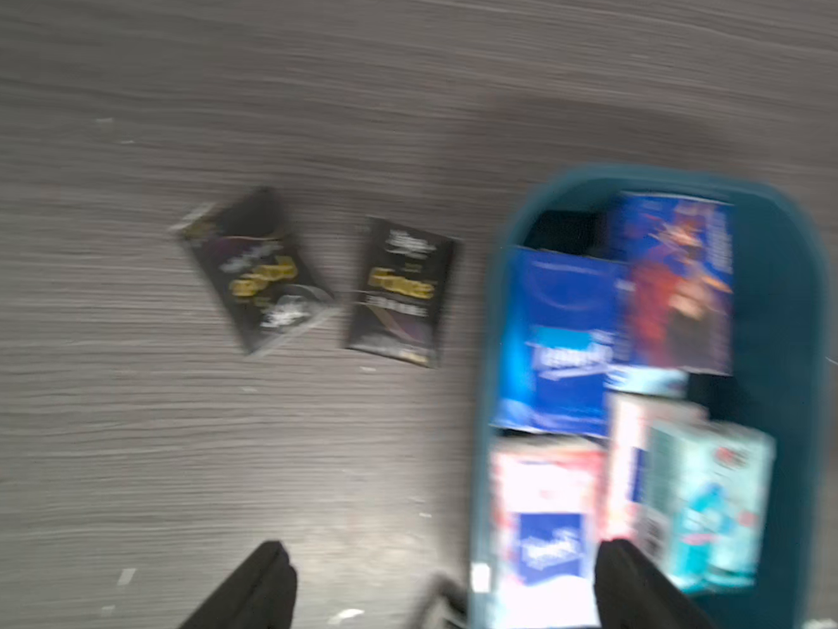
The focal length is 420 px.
If the blue packet at <558, 341> were exchanged with the black packet at <242, 241>, would the blue packet at <558, 341> have to travel leftward in the camera's view?
a) no
b) yes
b) yes
Suppose the gripper picks items starting from the bottom of the frame and working up. Which of the blue packet at <558, 341> or the black packet at <242, 241> does it pick second?
a) the blue packet
b) the black packet
b) the black packet
To bring the black packet at <242, 241> horizontally closer to the blue packet at <558, 341>, is moving it rightward in the image the wrong way?
a) no
b) yes
a) no
Would the right arm have the shorter reach to the box at <672, 241>, if arms stood at the photo's left and right edges?
a) yes
b) no
a) yes
The box at <672, 241> gets reached by a sideways scan starting at the image centre if the scan goes which way, right or left?
a) right
b) left
a) right
